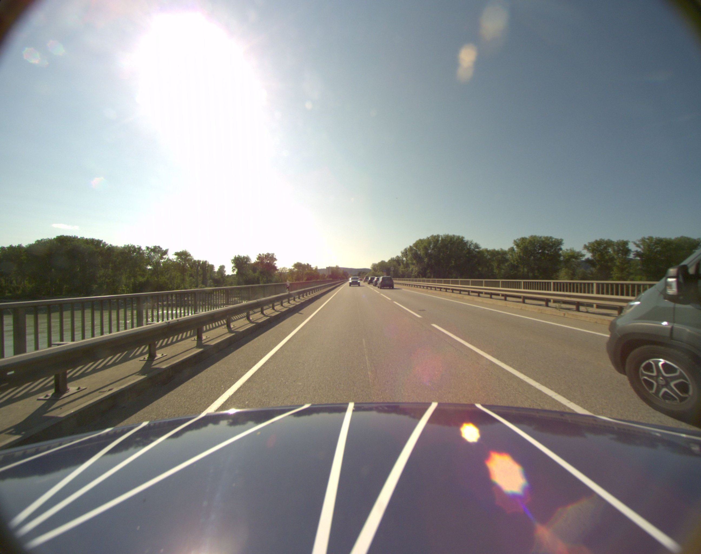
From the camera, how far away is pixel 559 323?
26.1 ft

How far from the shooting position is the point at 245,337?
6.64 meters

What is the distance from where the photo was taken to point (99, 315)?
173 inches

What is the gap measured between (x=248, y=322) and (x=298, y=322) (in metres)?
1.85

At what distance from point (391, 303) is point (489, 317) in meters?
6.11

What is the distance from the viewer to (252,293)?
11387 mm

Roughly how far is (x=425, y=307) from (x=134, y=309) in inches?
448

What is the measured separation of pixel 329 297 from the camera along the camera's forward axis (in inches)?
804

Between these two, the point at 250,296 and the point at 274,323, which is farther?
the point at 250,296

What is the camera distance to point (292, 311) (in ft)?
38.7

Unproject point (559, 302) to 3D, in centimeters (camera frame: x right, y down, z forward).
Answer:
(738, 82, 875)

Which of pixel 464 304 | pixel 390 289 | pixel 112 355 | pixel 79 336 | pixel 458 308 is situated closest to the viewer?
pixel 112 355

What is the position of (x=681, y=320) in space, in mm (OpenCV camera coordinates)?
(3264, 403, 2440)

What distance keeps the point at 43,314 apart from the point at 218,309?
4.81 m

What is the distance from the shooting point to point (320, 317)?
33.7 ft

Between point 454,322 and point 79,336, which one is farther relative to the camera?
point 454,322

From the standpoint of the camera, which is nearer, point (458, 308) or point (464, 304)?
point (458, 308)

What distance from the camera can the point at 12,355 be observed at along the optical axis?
333 centimetres

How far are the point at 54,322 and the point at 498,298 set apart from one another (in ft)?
55.8

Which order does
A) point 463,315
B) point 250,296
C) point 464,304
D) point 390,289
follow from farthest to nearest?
1. point 390,289
2. point 464,304
3. point 250,296
4. point 463,315

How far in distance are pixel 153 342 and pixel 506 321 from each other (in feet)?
31.9

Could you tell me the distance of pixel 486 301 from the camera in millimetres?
13278

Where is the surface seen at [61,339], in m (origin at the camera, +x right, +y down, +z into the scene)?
(-4.55, 0.93, 3.86)
